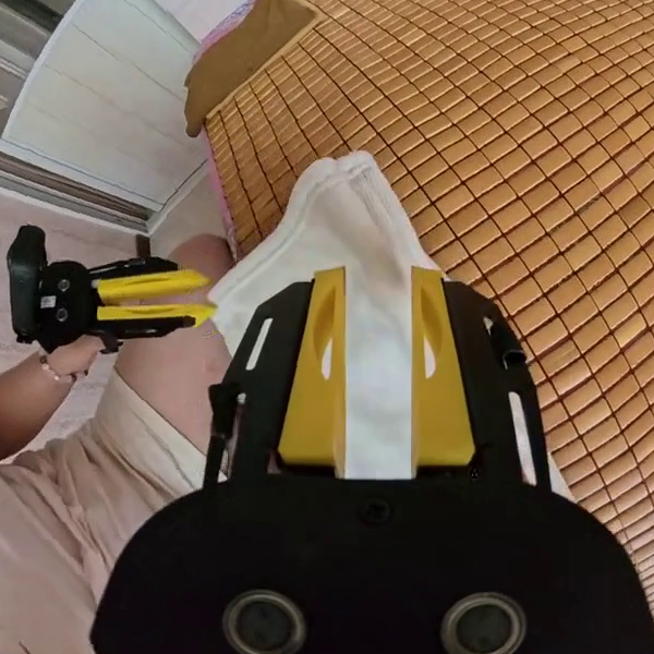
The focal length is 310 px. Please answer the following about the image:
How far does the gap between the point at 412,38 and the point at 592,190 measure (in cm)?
35.2

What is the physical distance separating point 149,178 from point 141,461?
4.654 ft

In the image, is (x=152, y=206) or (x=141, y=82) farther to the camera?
(x=152, y=206)

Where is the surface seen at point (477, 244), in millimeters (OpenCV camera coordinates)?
(155, -82, 282)

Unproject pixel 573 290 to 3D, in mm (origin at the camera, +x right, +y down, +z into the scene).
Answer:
(241, -27, 237)

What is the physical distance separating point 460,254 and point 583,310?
0.467 ft

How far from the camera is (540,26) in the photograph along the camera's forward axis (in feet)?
0.715

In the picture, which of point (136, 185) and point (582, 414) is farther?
point (136, 185)

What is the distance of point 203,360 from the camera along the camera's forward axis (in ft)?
1.412

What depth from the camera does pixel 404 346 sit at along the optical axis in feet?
0.909

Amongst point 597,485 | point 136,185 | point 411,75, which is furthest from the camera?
point 136,185

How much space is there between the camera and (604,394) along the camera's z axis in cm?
22.3

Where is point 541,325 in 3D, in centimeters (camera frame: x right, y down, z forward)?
(20.8, 0.6, 25.4)

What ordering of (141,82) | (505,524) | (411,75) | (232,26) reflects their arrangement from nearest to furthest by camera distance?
(505,524) < (411,75) < (232,26) < (141,82)

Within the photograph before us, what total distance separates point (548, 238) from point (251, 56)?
62.4cm

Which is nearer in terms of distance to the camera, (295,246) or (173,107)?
(295,246)

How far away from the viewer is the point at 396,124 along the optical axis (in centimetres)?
32.6

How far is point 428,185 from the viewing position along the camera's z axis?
30.6 centimetres

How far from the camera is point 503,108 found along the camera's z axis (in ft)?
0.858

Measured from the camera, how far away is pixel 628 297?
0.685 feet

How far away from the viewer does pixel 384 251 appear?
0.273 metres

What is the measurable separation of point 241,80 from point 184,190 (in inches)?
45.59

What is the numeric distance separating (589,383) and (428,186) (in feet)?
0.902
